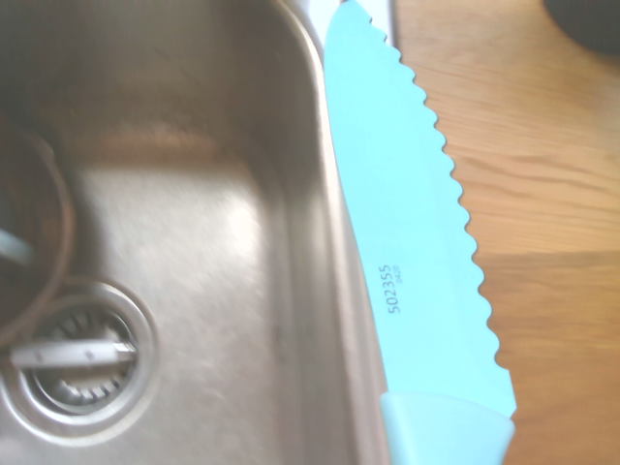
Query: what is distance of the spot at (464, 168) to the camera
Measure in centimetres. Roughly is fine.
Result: about 29 centimeters
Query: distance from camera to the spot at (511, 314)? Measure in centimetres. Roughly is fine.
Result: about 28 centimeters
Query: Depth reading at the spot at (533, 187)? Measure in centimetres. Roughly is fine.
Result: about 29 centimeters
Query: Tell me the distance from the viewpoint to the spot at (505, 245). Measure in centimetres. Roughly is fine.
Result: about 28 centimeters
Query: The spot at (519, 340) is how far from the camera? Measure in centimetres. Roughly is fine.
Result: about 28 centimeters
